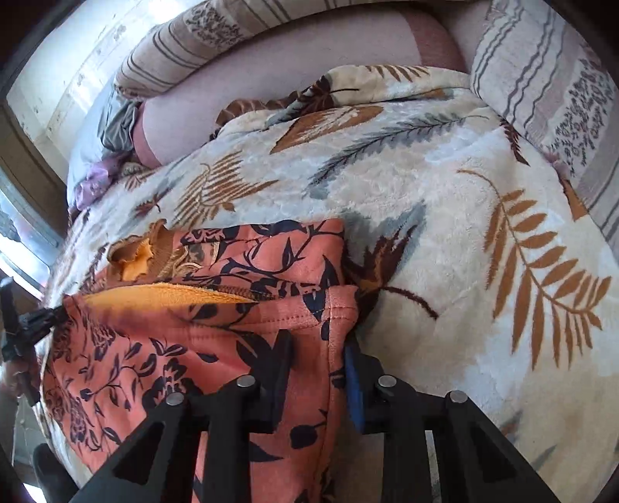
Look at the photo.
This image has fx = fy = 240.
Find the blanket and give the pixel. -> (x=444, y=252)
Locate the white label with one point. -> white label not visible
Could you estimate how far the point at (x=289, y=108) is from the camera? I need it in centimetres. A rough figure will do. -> approx. 31cm
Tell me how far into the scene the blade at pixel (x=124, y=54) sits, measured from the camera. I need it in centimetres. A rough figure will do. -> blade not found
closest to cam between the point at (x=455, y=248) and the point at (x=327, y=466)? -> the point at (x=327, y=466)
